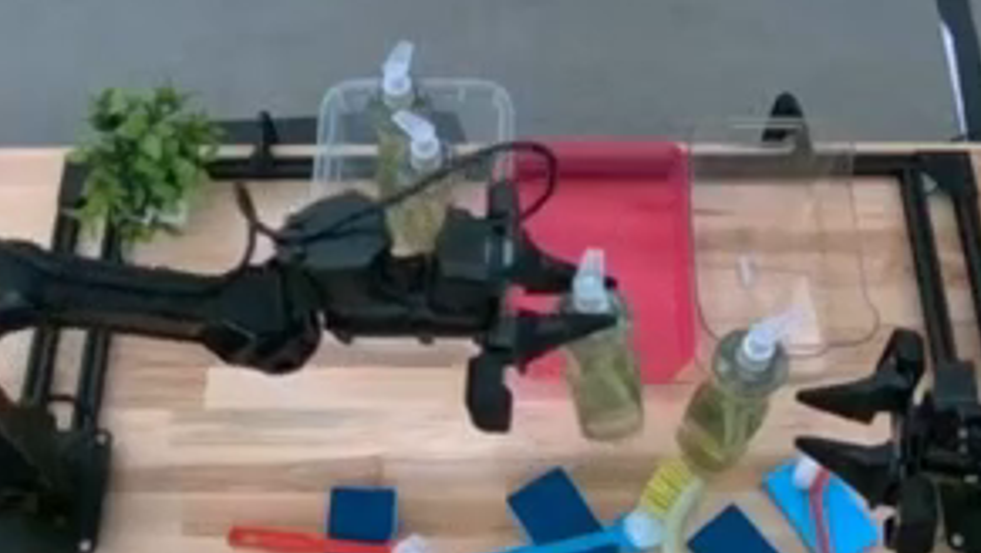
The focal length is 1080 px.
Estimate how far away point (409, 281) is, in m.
0.77
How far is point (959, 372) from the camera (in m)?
0.80
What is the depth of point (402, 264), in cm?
78.1
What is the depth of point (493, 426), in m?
0.76
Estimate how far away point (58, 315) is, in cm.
70.2
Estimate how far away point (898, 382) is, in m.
0.87
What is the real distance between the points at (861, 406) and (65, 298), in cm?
61.2
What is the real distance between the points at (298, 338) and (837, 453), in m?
0.42
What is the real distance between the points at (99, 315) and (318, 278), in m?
0.15
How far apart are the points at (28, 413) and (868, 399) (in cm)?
70.1
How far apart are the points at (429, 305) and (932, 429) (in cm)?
40.3
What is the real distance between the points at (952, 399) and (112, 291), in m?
0.60
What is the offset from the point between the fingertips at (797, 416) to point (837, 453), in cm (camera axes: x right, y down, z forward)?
2.4, 2.6, -2.9
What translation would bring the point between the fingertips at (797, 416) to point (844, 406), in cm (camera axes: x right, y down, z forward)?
4.4, -0.7, 1.8
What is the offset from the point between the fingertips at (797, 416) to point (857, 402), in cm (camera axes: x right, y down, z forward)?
5.3, -1.0, 1.4
